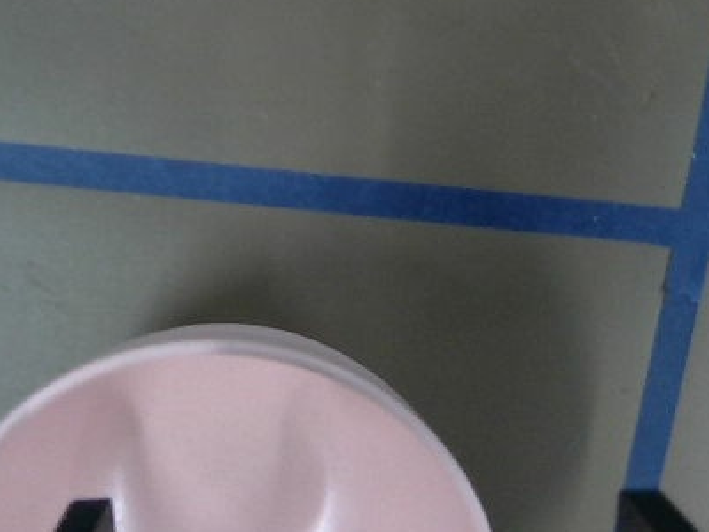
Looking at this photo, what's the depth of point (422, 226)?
Point (422, 226) is at a depth of 21.2 centimetres.
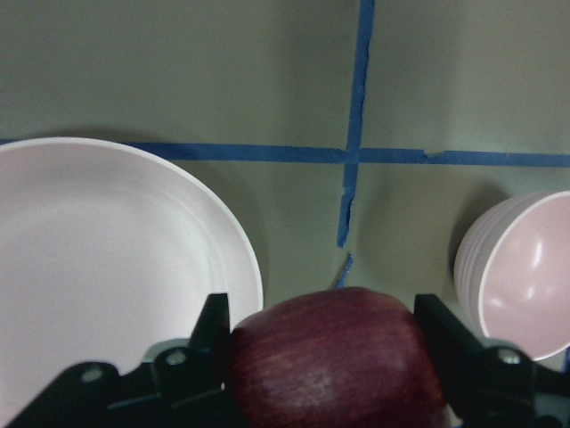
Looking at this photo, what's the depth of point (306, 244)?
Point (306, 244) is at a depth of 27.5 centimetres.
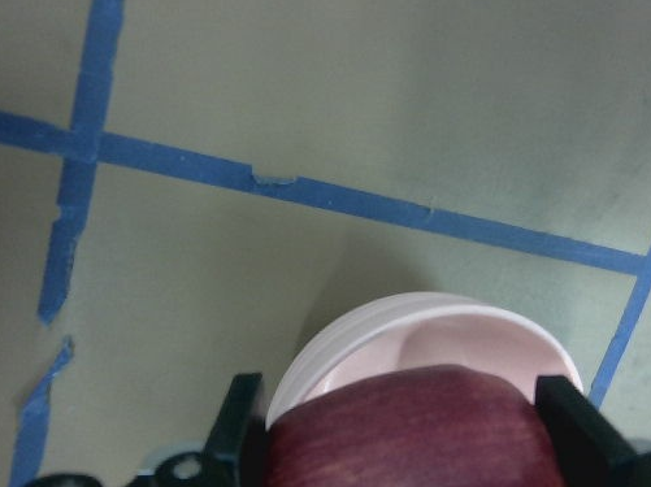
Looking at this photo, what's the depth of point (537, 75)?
Point (537, 75) is at a depth of 23.0 centimetres.
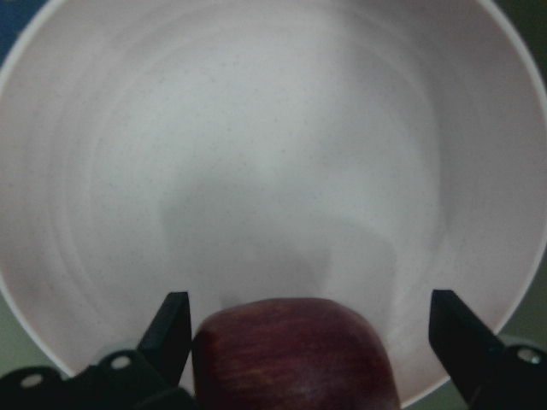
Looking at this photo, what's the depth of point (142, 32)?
Point (142, 32) is at a depth of 12.7 centimetres.
